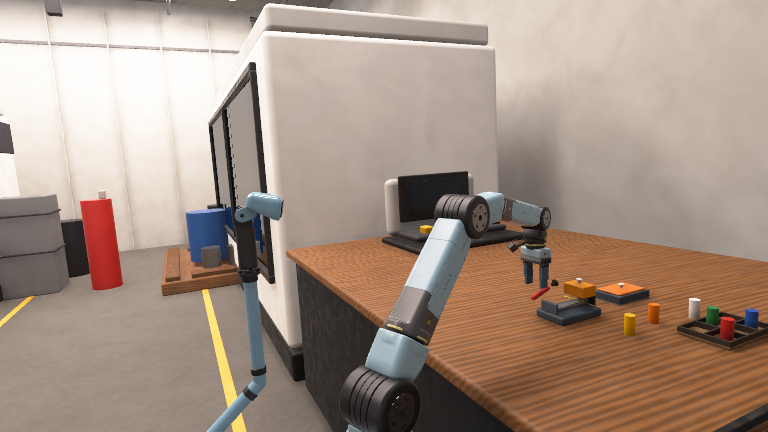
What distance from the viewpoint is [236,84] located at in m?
3.777

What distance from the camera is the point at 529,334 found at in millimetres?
1357

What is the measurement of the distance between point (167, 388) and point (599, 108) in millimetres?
4024

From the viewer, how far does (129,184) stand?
28.604 ft

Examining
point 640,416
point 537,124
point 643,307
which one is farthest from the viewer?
point 537,124

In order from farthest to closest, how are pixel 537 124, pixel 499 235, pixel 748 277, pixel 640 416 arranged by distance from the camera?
pixel 537 124
pixel 499 235
pixel 748 277
pixel 640 416

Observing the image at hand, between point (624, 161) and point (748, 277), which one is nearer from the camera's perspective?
point (748, 277)

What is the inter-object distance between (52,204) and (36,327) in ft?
6.995

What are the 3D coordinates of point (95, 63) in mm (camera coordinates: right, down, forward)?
(-5420, -2865, 8299)

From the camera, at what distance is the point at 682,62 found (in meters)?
3.099

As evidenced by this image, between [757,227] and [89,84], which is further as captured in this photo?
[89,84]

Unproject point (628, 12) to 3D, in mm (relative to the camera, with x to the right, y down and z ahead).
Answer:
(1891, -1574, 3416)

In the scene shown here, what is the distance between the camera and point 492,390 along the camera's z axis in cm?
105.0

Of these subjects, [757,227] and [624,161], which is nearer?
[757,227]

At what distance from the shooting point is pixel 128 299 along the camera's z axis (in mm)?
5397

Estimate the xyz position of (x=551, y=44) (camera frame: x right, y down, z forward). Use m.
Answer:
(1.563, -1.600, 4.122)

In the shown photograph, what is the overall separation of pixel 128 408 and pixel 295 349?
1120 mm

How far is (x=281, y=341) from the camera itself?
337.1 cm

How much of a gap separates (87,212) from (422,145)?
481.0cm

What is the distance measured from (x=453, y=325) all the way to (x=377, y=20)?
2.490 meters

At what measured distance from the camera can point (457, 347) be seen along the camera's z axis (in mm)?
1295

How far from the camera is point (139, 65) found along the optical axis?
28.225ft

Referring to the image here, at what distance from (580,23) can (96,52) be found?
27.897ft
